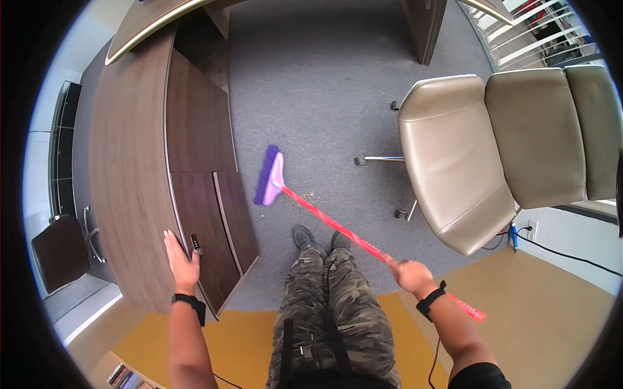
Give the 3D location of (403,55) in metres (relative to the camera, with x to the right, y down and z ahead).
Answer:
(0.494, -0.895, 1.008)

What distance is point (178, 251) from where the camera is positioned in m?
0.392

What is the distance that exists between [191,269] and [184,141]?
0.399 meters

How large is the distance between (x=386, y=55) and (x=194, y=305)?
4.824 ft

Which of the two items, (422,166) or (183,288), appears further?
(422,166)

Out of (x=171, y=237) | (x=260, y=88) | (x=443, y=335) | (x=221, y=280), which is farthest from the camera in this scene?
(x=260, y=88)

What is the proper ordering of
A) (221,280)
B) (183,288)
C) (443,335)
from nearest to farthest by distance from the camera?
1. (443,335)
2. (183,288)
3. (221,280)

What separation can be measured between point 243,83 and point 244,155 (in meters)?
0.439

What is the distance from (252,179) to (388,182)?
75.0 cm

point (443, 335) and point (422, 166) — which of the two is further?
point (422, 166)

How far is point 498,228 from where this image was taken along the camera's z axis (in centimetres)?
55.5

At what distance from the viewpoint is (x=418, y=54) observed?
40.13 inches

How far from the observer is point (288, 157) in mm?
1031

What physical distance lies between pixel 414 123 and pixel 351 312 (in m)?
0.627

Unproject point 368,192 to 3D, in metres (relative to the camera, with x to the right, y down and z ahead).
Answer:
(0.222, -0.001, 1.081)

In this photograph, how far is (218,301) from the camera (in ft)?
1.654

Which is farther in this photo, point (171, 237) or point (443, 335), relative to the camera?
point (171, 237)

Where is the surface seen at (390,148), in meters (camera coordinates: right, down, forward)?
(0.354, -0.250, 1.072)

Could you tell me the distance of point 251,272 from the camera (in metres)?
1.073

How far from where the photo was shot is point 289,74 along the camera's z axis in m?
0.975

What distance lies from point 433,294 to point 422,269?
85 mm

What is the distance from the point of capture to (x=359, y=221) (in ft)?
3.568

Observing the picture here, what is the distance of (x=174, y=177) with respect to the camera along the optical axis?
1.447ft
